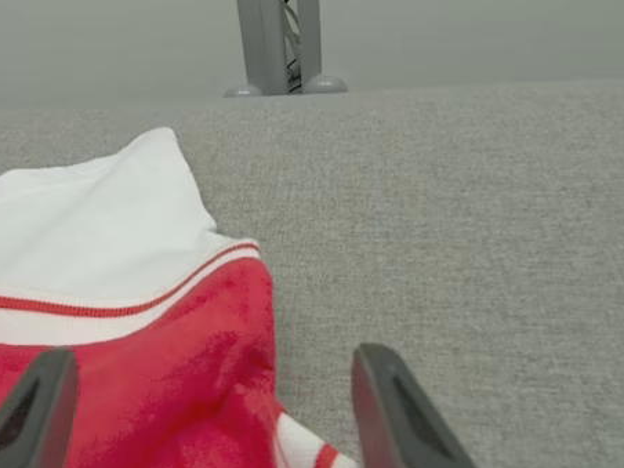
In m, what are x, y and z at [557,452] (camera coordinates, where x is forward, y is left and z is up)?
(0.148, -0.051, -0.046)

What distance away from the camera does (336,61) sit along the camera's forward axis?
605 mm

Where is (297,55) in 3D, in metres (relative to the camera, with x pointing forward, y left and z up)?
(0.608, 0.015, 0.152)

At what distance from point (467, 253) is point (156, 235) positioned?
9.2 cm

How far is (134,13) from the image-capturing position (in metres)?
0.571

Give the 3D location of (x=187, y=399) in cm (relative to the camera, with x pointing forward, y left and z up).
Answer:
(14.1, 2.6, -3.5)

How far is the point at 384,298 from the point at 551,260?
48mm

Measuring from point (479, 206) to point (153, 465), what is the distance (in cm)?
13.6

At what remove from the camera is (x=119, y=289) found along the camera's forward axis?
0.184m

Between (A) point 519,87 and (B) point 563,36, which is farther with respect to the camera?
(B) point 563,36

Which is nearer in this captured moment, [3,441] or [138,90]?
[3,441]

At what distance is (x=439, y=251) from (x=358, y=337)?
0.142 feet

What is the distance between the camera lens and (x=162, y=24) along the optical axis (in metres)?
0.577

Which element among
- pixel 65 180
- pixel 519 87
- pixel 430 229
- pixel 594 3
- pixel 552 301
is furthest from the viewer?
pixel 594 3

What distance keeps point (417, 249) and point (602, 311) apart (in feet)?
0.167

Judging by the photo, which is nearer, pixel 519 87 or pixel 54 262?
pixel 54 262

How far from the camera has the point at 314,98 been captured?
0.308 meters

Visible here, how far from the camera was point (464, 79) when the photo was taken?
605 millimetres

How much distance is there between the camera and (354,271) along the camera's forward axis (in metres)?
0.199

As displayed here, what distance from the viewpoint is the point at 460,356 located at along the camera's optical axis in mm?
171

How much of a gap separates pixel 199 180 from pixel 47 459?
0.173 m

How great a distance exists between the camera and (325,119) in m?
0.289

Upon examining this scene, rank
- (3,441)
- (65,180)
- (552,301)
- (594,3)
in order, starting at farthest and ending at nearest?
(594,3) > (65,180) > (552,301) > (3,441)
